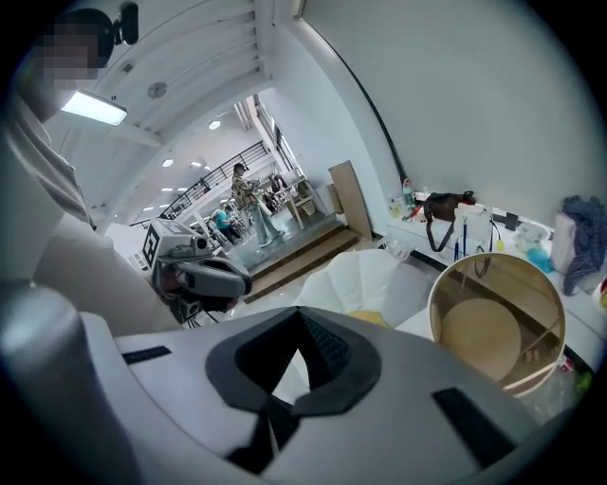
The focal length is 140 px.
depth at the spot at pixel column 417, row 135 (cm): 74.4
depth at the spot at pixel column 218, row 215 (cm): 411.8
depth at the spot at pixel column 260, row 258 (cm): 241.8
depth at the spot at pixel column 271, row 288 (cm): 189.4
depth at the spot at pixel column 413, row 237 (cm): 104.4
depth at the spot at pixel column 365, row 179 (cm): 130.8
